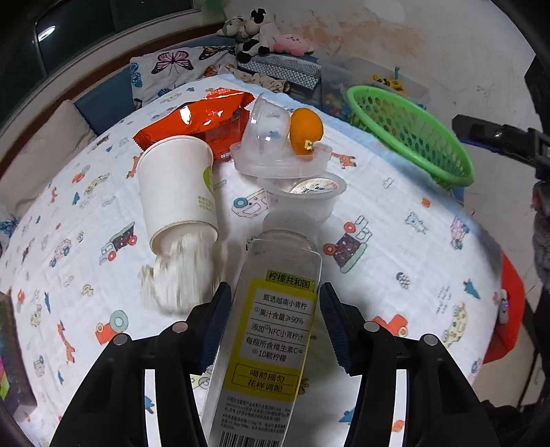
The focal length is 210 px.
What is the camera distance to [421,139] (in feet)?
1.178

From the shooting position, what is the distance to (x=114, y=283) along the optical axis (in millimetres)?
151

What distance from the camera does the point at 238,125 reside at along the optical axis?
176mm

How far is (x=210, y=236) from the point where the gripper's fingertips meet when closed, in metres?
0.057

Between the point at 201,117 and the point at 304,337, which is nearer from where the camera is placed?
the point at 304,337

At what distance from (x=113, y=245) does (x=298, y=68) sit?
3.471ft

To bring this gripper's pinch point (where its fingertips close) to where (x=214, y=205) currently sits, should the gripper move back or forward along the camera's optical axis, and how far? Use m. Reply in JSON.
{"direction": "forward", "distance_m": 0.025}

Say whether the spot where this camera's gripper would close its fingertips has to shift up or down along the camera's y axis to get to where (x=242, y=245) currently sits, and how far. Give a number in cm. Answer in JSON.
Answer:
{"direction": "up", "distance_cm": 2.5}

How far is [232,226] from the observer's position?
0.181 meters

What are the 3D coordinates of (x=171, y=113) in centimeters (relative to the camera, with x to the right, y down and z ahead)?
(-8.7, -10.2, 14.4)

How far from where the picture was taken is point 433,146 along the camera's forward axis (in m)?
0.338

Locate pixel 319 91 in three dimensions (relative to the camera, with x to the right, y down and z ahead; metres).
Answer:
(0.206, -0.650, 0.796)

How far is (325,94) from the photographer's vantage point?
2.431 feet

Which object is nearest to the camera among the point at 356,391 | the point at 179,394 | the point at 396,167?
the point at 179,394

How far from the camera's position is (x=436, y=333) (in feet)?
0.416

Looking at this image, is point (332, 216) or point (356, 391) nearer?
point (356, 391)

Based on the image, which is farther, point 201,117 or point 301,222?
point 201,117

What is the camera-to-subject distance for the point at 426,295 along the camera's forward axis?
5.70 inches

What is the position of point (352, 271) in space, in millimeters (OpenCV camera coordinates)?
(63, 30, 159)

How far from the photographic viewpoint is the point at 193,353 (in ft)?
0.213

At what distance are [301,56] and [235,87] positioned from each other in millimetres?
841

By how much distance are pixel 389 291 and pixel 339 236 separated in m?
0.064

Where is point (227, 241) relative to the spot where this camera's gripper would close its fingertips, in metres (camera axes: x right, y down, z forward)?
(-0.039, -0.028, 0.042)

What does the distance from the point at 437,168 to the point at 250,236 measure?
0.245 metres

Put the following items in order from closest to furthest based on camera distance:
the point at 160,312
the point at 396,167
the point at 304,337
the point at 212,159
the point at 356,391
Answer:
the point at 304,337 < the point at 356,391 < the point at 160,312 < the point at 212,159 < the point at 396,167

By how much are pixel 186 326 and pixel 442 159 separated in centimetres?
50.4

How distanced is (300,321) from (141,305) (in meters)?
0.135
